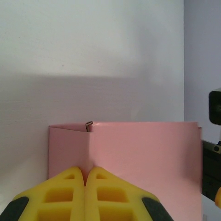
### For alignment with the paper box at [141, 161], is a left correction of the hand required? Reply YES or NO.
NO.

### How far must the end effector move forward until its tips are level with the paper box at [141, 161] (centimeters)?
Around 3.0 centimeters.

